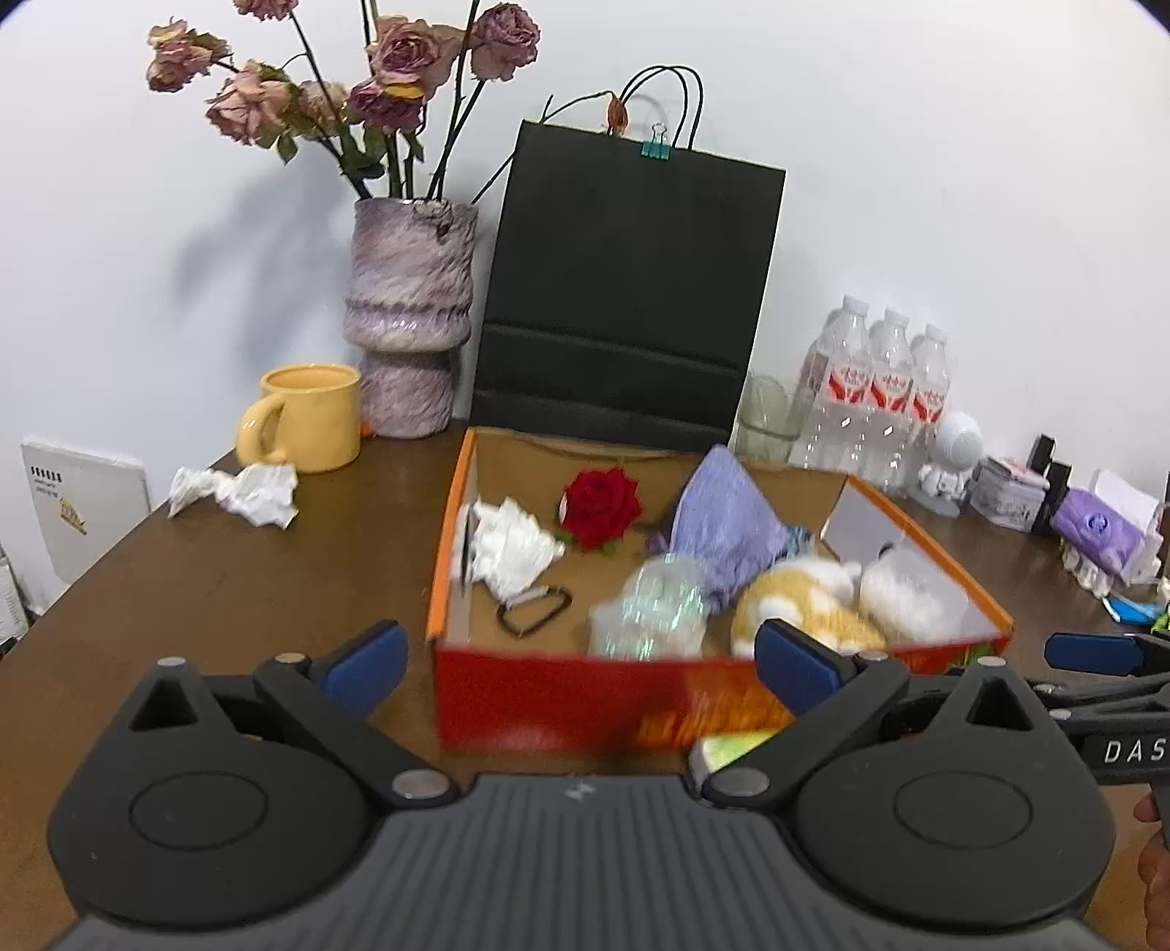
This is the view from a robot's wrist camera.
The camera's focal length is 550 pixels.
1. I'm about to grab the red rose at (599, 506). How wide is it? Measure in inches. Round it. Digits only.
2
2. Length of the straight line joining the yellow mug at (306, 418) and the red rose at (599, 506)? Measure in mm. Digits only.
259
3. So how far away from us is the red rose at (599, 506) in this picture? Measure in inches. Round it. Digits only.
15
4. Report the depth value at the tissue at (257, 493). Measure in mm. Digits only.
369
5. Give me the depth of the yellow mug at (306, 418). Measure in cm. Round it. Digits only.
42
